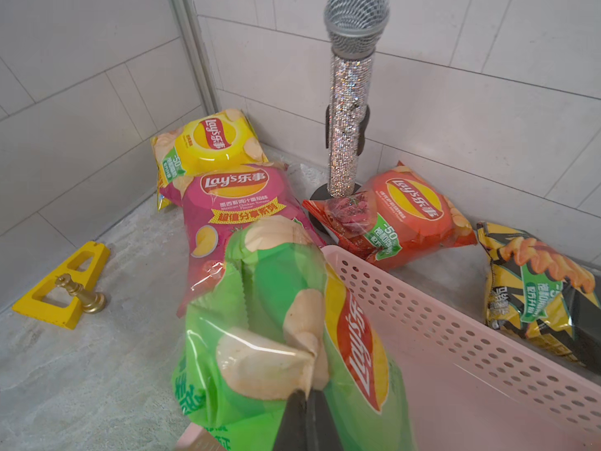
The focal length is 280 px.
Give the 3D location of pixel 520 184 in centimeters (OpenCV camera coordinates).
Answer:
(30.5, -5.2, 38.1)

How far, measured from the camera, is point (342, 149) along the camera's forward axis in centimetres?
32.5

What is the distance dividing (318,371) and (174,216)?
1.604ft

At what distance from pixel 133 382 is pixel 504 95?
0.557m

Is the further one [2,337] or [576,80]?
[2,337]

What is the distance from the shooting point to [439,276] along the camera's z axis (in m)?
0.392

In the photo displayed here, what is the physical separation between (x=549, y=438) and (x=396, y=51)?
0.449 m

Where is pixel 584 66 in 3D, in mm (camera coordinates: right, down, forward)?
(285, -147, 283)

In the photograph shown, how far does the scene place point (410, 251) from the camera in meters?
0.347

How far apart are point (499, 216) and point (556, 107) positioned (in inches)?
6.19

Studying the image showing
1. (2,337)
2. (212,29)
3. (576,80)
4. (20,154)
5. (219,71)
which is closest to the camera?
(576,80)

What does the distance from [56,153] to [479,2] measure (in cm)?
61.5

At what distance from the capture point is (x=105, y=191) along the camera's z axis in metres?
0.542

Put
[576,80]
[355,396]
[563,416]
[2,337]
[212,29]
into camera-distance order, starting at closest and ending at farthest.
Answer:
1. [355,396]
2. [563,416]
3. [576,80]
4. [2,337]
5. [212,29]

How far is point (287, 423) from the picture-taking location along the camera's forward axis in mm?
70

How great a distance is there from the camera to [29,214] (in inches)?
18.11

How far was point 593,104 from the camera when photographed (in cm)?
29.4

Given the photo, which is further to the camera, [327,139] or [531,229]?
[531,229]

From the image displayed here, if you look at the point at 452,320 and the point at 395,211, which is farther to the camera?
the point at 395,211

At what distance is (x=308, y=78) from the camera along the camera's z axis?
47.8 cm

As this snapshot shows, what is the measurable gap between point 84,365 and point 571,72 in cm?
64.9

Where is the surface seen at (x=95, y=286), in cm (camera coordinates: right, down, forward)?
(-31.9, 9.0, 43.2)

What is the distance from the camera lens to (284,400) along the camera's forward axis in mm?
85
